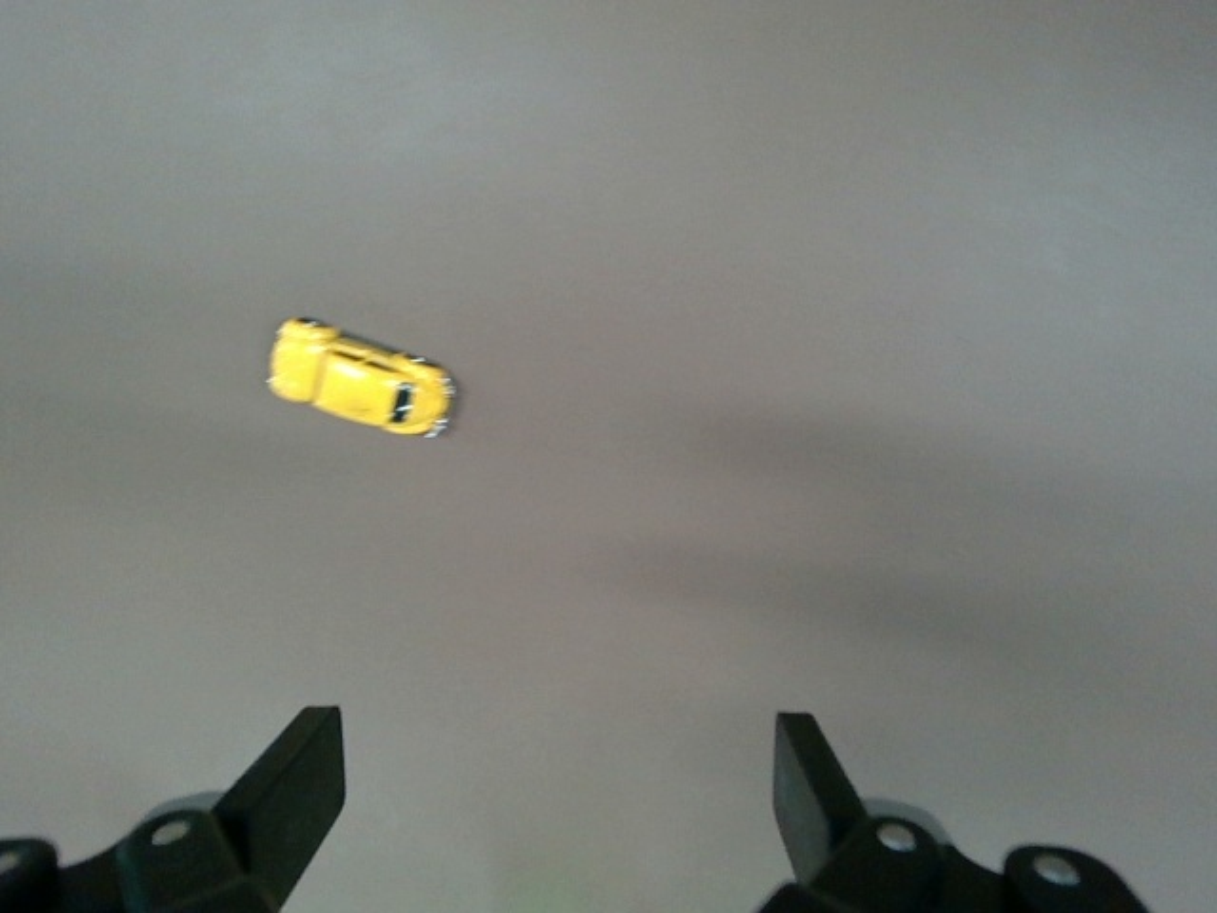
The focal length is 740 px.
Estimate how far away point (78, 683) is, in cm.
52.8
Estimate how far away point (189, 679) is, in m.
0.524
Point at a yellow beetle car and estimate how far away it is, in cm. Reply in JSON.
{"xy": [364, 377], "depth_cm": 42.5}
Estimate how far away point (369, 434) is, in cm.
46.8
